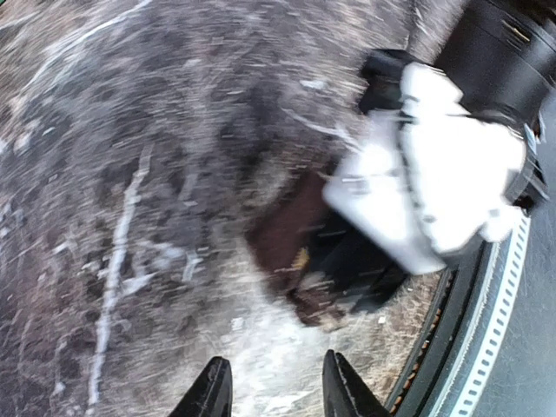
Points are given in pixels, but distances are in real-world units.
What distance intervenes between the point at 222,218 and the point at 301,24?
7.11 inches

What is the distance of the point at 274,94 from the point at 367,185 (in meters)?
0.158

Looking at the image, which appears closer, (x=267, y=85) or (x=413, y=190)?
(x=413, y=190)

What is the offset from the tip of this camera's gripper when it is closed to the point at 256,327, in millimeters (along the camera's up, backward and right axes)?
(-20, -84, -11)

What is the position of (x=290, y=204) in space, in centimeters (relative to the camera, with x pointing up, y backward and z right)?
(0.3, -19.0, 1.3)

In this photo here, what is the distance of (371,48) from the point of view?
0.787 ft

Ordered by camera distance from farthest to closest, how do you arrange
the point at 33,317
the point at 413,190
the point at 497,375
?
the point at 497,375
the point at 33,317
the point at 413,190

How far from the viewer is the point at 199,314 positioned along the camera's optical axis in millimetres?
170

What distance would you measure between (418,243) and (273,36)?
0.697 ft

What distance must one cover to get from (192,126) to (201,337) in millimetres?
135

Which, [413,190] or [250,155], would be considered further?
[250,155]

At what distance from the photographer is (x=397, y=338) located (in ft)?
0.654

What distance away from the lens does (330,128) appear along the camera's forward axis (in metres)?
0.212

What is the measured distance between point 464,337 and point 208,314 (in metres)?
0.225

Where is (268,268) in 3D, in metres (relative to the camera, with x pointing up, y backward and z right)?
(-0.037, -0.183, -0.001)

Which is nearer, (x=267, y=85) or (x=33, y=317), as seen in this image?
(x=33, y=317)

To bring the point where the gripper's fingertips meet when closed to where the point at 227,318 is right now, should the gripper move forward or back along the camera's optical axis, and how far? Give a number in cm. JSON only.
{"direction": "forward", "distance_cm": 8.1}

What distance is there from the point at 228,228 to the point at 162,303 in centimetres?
6.2

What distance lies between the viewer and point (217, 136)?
0.190 metres

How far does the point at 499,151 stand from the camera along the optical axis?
0.270ft

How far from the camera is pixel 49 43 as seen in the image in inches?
6.61

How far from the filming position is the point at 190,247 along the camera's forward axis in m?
0.175

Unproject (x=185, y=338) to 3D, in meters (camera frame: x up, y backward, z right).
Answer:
(-0.079, -0.165, -0.052)

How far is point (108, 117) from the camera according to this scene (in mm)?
174

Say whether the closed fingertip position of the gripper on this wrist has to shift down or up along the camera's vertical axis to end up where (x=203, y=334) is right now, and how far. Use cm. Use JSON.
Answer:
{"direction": "down", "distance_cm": 2.2}

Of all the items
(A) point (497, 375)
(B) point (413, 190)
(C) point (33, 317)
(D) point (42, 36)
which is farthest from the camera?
(A) point (497, 375)

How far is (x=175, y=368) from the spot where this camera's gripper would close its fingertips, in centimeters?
10.2
